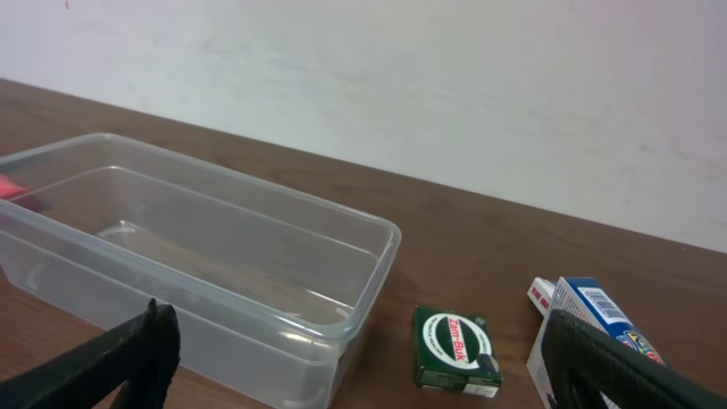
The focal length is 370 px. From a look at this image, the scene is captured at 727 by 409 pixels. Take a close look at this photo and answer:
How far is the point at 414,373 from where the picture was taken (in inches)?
11.17

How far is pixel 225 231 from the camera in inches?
13.92

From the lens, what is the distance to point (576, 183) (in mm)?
529

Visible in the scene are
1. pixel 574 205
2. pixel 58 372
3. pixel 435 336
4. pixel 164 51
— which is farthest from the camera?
pixel 164 51

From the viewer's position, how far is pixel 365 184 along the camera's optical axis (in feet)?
1.80

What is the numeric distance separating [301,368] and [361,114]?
0.42 metres

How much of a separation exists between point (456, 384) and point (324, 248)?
14.9 centimetres

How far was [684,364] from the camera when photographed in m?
0.34

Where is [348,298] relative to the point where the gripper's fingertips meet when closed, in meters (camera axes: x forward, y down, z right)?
(0.243, 0.052, -0.011)

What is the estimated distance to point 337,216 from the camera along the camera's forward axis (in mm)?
308

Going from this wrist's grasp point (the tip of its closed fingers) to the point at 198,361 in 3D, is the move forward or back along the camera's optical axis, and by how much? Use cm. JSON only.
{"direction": "forward", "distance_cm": 15.9}

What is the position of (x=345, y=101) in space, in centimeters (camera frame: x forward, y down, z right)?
(56.2, -15.5, -2.2)

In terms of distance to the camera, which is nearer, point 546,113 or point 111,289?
point 111,289

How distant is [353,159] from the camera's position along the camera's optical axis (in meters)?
0.60

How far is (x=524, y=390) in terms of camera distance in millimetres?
290

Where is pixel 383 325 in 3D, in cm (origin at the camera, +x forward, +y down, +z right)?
(32.8, 10.9, 2.1)

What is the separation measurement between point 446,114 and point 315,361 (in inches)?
16.52

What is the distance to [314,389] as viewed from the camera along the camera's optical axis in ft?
0.74

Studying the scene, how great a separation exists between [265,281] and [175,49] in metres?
0.46

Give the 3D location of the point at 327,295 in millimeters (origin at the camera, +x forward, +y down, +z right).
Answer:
(344, 87, -30)

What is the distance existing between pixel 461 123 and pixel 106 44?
60.9 cm

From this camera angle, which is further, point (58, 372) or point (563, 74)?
point (563, 74)

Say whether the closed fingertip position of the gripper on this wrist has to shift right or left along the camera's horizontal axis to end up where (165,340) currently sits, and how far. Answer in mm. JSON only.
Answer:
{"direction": "left", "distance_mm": 48}

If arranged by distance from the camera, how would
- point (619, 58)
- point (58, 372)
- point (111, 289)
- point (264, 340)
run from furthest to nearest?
1. point (619, 58)
2. point (111, 289)
3. point (264, 340)
4. point (58, 372)

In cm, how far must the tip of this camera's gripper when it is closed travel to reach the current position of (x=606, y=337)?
5.5

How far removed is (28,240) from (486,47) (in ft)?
1.68
